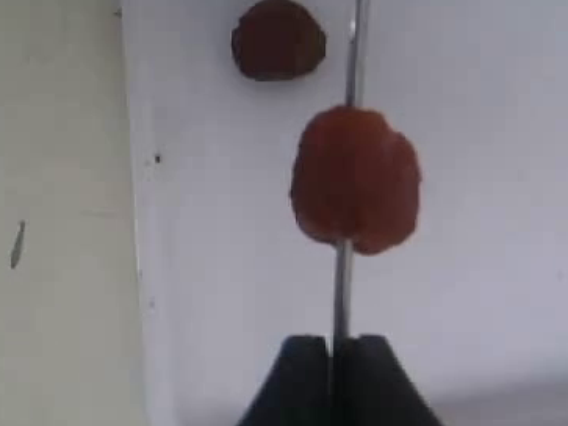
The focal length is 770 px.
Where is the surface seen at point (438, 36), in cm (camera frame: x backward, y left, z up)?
(-23.1, -4.7, 5.4)

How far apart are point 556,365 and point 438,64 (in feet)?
0.302

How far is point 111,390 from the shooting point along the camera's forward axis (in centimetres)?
20.6

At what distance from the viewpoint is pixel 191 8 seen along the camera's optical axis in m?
0.246

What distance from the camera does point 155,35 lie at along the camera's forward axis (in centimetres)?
24.4

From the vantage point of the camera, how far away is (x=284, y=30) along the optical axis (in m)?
0.219

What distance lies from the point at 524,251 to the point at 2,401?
0.466 feet

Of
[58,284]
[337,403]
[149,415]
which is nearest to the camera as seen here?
[337,403]

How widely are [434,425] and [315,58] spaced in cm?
15.1

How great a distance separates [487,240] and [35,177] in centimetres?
13.2

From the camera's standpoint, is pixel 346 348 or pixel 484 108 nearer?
pixel 346 348

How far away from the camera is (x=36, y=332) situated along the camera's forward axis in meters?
0.215

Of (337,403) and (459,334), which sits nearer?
(337,403)

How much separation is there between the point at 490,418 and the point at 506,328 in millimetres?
23

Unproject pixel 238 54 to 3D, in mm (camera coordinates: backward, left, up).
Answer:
(-226, 13, 47)

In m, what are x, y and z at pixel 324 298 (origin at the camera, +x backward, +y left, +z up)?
(-0.206, -0.011, -0.023)

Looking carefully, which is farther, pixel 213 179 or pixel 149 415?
pixel 213 179

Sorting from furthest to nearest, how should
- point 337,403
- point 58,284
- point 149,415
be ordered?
1. point 58,284
2. point 149,415
3. point 337,403

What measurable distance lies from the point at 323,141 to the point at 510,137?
123 millimetres

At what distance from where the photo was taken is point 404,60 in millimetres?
229

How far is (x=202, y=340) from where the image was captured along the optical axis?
0.206 meters

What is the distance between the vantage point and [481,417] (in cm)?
18.8

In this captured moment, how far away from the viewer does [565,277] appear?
0.652 feet
